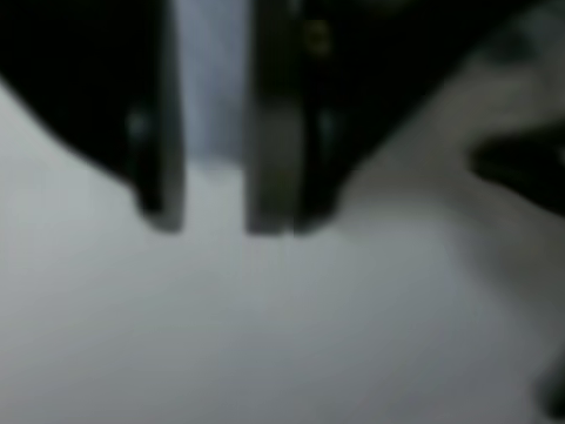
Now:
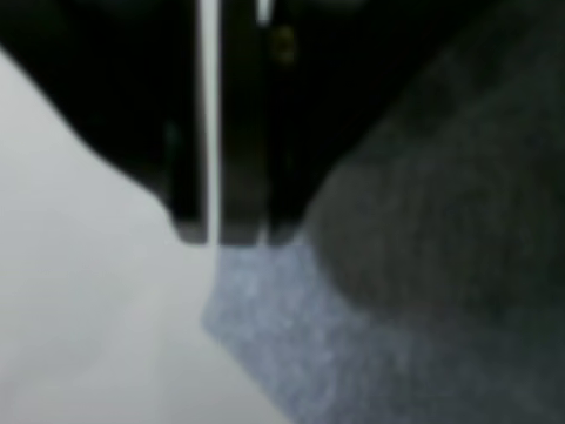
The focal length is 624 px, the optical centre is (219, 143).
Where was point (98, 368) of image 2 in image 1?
out of view
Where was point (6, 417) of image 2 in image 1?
out of view
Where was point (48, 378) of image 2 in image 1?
out of view
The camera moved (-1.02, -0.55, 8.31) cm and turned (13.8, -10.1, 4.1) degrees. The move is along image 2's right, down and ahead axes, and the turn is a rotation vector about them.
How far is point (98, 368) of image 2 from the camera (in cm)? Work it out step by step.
Same point in image 1: out of view, so can't triangulate
Depth by eye ≈ 23.7 cm
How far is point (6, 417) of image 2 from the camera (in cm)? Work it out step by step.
Same point in image 1: out of view, so can't triangulate
Depth by eye ≈ 24.1 cm
